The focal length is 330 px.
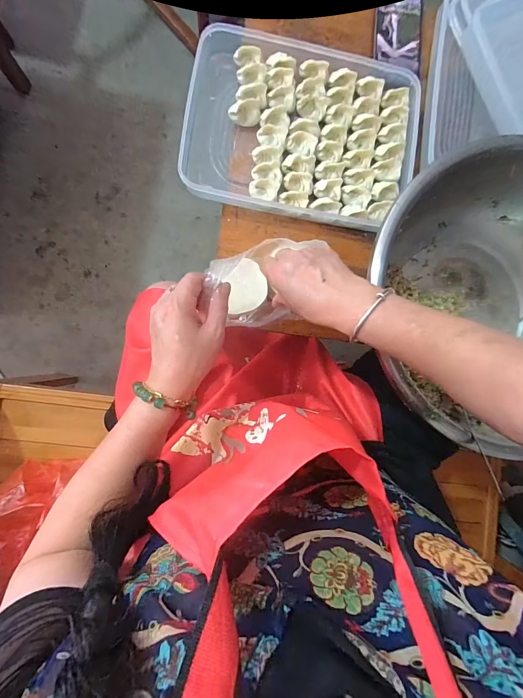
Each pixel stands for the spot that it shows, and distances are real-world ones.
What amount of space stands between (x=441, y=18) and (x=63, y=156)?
0.99 m

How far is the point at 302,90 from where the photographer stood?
503mm

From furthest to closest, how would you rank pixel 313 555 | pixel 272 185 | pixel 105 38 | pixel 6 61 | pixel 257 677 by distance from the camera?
1. pixel 105 38
2. pixel 6 61
3. pixel 272 185
4. pixel 313 555
5. pixel 257 677

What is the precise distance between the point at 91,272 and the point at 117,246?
11.2 cm

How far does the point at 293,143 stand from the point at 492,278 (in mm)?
387

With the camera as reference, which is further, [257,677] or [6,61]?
[6,61]

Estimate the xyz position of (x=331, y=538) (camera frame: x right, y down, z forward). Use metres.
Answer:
(0.049, 0.132, 0.227)

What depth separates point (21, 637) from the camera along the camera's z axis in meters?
0.19

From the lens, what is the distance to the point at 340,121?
1.678 ft

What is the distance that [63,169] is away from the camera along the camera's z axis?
976mm

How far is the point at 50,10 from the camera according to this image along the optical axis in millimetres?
1002

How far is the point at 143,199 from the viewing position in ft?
3.35

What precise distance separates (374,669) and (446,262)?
0.53 m

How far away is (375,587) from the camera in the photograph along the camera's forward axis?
19.4cm

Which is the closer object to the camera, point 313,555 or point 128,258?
point 313,555

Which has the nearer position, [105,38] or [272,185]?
[272,185]

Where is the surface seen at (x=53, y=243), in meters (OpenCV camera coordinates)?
(-0.611, -0.311, 0.959)

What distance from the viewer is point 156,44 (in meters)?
1.06

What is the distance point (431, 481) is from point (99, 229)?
1.06 meters

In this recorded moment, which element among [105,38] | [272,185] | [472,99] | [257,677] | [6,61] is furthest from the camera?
[105,38]

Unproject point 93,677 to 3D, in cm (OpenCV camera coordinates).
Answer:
(-7.4, 14.6, 14.5)

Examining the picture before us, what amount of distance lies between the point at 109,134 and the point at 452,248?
3.377ft

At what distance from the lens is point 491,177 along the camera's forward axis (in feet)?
1.47
